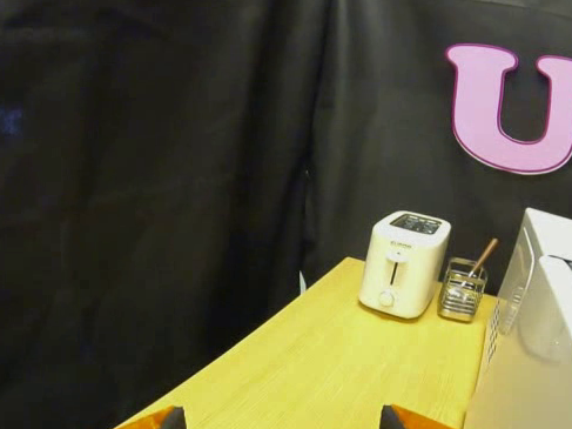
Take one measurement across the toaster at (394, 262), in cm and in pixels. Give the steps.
Physical span ≈ 12.9 cm
Opposite edges: (365, 256), (439, 273)
Apparent span = √((439 − 365)² + (273 − 256)²) = 76 px
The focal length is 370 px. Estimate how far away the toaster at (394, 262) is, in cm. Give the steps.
Distance from the camera = focal length × physical span ÷ apparent span = 370 × 12.9 ÷ 76 = 62.8 cm
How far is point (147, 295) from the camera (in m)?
0.50
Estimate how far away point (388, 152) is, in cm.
80.0
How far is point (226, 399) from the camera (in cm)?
39.2
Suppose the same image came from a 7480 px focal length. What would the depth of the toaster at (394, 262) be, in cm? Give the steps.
Distance from the camera = focal length × physical span ÷ apparent span = 7480 × 12.9 ÷ 76 = 1269.6 cm
